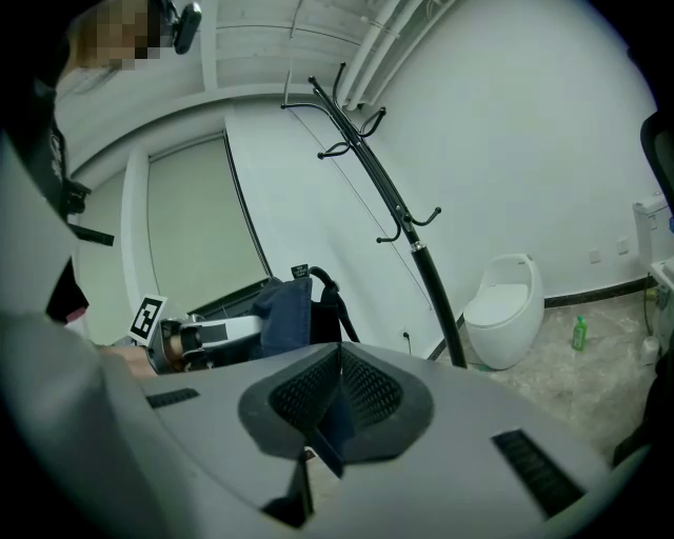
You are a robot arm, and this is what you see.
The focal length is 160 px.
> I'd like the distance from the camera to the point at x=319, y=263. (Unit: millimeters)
Approx. 953 mm.
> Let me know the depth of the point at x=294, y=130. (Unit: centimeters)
Approx. 109.3 cm.
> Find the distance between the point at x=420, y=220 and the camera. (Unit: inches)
Approx. 55.6 in.
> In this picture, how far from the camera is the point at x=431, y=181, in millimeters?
Approx. 1334 mm.
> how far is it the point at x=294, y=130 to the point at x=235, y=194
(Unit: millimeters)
Approx. 747 mm.
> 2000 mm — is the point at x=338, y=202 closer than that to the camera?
Yes.
